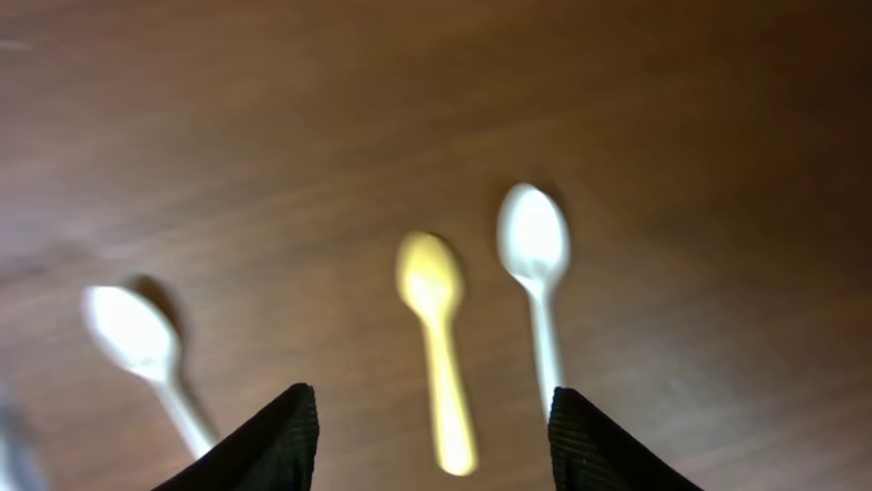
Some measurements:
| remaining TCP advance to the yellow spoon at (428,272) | 16.6 cm |
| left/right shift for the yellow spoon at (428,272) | Left: 0.3 cm |
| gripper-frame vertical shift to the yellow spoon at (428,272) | Down: 5.6 cm |
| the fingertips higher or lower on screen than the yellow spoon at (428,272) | Lower |
